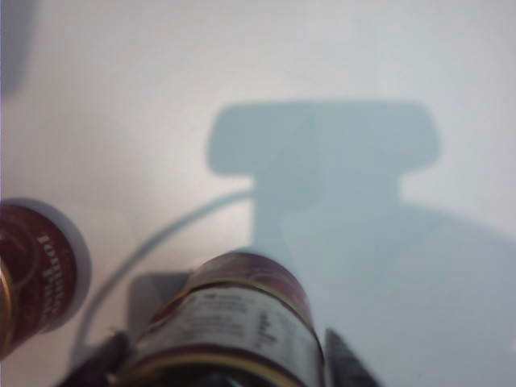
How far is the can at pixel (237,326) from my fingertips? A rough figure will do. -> I'd put it at 2 cm.
